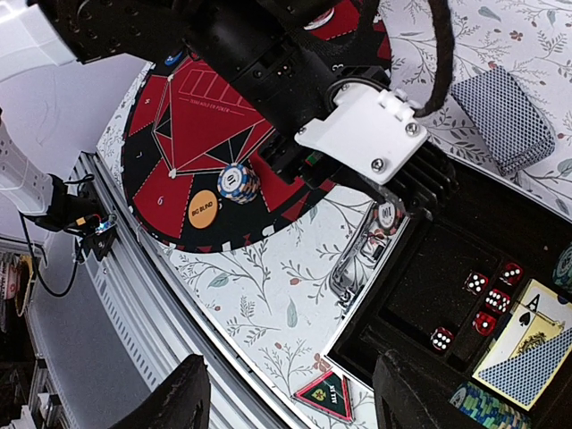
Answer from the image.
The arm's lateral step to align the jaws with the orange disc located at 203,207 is 10.5 centimetres left.
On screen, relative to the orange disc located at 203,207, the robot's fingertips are lower.
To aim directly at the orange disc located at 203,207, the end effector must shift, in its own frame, down.
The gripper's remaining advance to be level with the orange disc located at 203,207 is 27.8 centimetres.
